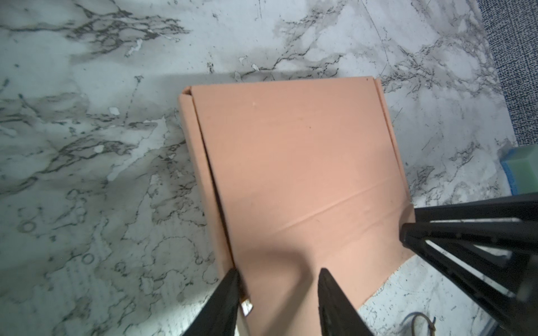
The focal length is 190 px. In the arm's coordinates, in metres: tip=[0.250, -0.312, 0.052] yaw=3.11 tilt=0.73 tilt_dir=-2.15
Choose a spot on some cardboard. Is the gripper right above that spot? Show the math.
Cardboard: at (294, 147)
Spot straight below the gripper: (275, 277)
Offset right in the picture ~ 0.009 m
Offset up in the picture ~ 0.063 m
Picture right, in the arm's axes = (cos(yaw), sin(yaw)) = (cos(3.11), sin(3.11)) = (-1.000, 0.032)
Picture up, in the arm's axes = (-sin(yaw), cos(yaw)) = (-0.032, -1.000)
Move = offset right * picture right + offset up * picture up = 0.009 * (-1.000, 0.032) + 0.063 * (-0.032, -1.000) = (-0.011, -0.063) m
Target = tip + move = (0.250, -0.312) + (-0.011, -0.063) = (0.239, -0.375) m
Distance to move = sqrt((-0.011)**2 + (-0.063)**2) = 0.064 m
Lined up (within 0.02 m)? 0.064 >= 0.02, so no
